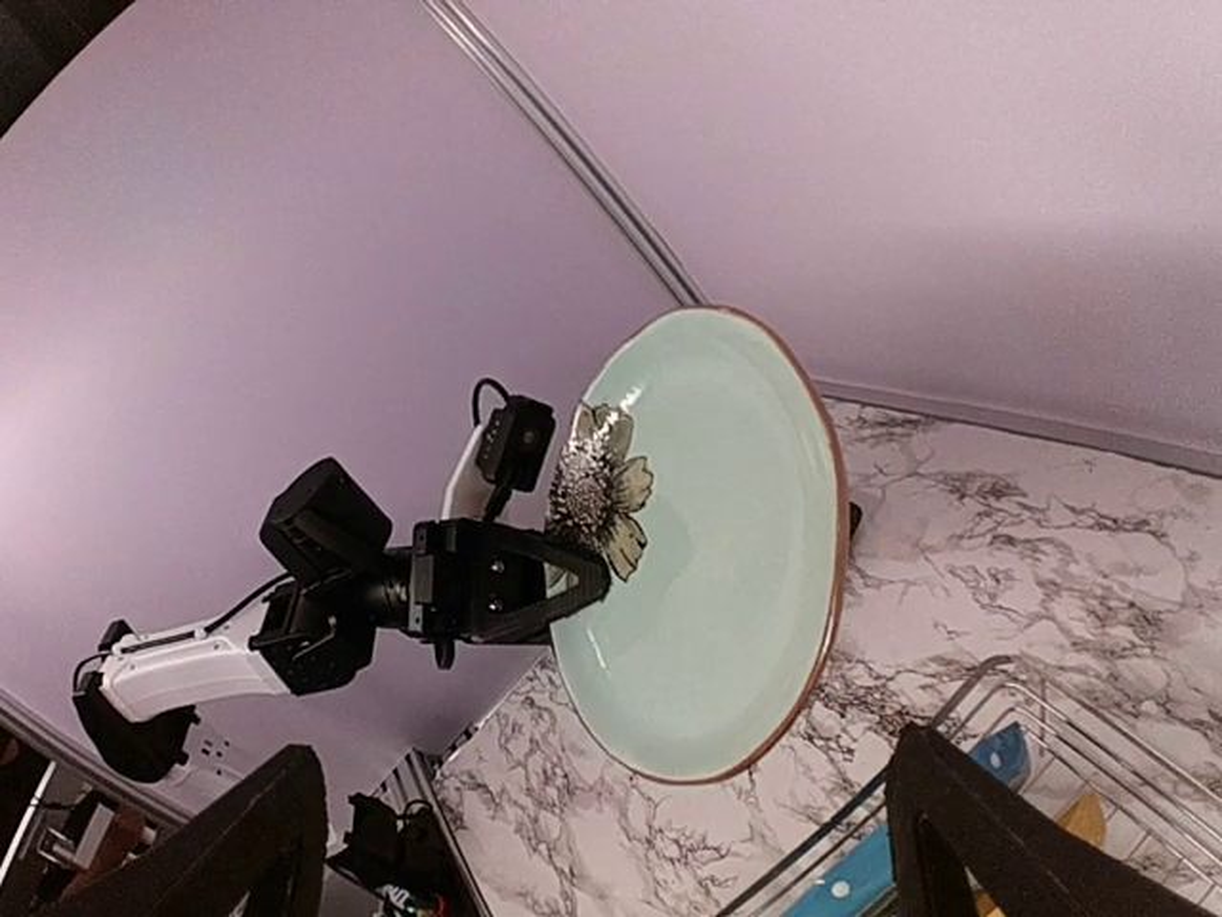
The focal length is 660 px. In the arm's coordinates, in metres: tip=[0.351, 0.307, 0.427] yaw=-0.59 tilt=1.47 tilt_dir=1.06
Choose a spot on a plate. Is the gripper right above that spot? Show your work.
Plate: at (701, 469)
Going straight down, the gripper lands: below the picture
Gap right in the picture ≈ -0.005 m
Gap up in the picture ≈ 0.174 m
Picture right, in the arm's axes = (cos(yaw), sin(yaw)) = (cos(-0.59), sin(-0.59)) = (0.831, -0.556)
Picture up, in the arm's axes = (-sin(yaw), cos(yaw)) = (0.556, 0.831)
Move = gap right × picture right + gap up × picture up = -0.005 × (0.831, -0.556) + 0.174 × (0.556, 0.831) = (0.093, 0.147) m
Target = tip + move = (0.351, 0.307) + (0.093, 0.147) = (0.444, 0.454) m
Length of the move = √(0.093² + 0.147²) = 0.174 m
Lined up (within 0.02 m)? 0.174 ≥ 0.02, so no
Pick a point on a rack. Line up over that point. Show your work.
Rack: at (1117, 768)
Going straight down, the gripper lands: below the picture
Gap right in the picture ≈ 0.125 m
Gap up in the picture ≈ 0.088 m
Picture right, in the arm's axes = (cos(yaw), sin(yaw)) = (cos(-0.59), sin(-0.59)) = (0.831, -0.556)
Picture up, in the arm's axes = (-sin(yaw), cos(yaw)) = (0.556, 0.831)
Move = gap right × picture right + gap up × picture up = 0.125 × (0.831, -0.556) + 0.088 × (0.556, 0.831) = (0.153, 0.004) m
Target = tip + move = (0.351, 0.307) + (0.153, 0.004) = (0.504, 0.311) m
Length of the move = √(0.153² + 0.004²) = 0.153 m
Lined up already (within 0.02 m)? 0.153 ≥ 0.02, so no
